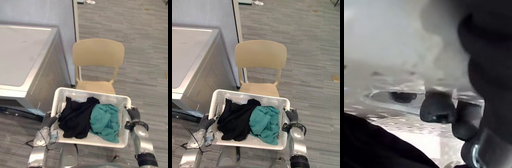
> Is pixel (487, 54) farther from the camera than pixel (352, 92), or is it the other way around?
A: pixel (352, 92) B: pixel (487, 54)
A
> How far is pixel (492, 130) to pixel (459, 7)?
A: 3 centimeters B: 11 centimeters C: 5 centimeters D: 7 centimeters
C
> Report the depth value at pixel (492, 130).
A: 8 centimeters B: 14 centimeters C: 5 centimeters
A
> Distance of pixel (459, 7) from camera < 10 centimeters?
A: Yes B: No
A
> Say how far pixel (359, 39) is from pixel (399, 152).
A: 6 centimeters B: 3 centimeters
A
